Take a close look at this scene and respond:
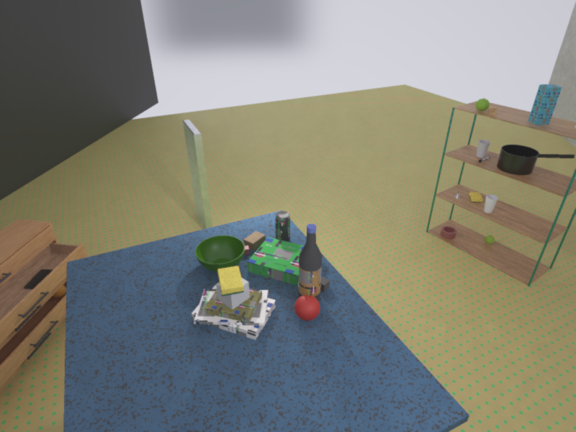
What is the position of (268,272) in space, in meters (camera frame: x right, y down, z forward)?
(-0.074, 0.212, 1.463)

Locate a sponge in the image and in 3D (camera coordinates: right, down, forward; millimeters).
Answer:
[230, 281], at (-179, 204, 1220)

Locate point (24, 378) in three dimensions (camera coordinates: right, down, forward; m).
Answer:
(-1.236, 0.762, 1.833)

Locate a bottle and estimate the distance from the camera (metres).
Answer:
(310, 266), 1.257 metres

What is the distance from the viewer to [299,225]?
2963 mm

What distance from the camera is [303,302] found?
1257 millimetres

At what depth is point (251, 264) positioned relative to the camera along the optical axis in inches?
58.20

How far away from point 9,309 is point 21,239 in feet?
1.165

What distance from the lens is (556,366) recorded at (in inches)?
73.90

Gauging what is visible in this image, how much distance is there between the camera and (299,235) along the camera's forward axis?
1715 millimetres

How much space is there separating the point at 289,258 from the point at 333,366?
469 millimetres

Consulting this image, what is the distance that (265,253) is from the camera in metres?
1.526

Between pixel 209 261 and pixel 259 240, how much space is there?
8.85 inches

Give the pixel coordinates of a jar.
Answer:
[282,226]

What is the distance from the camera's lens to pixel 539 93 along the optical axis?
6.813 feet

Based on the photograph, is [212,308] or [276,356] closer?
[276,356]

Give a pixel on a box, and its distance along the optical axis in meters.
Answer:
[276, 261], 1.482 meters

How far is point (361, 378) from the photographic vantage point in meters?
1.101

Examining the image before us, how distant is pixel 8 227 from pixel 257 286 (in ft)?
4.930

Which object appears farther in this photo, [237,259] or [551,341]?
[551,341]

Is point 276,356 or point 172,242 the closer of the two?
point 276,356
